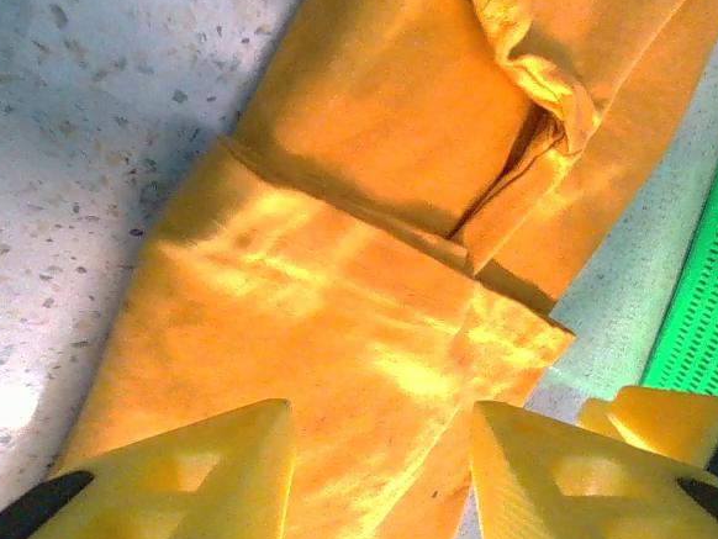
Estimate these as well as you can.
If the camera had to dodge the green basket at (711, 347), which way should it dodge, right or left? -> Left
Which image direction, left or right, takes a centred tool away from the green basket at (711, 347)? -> Left
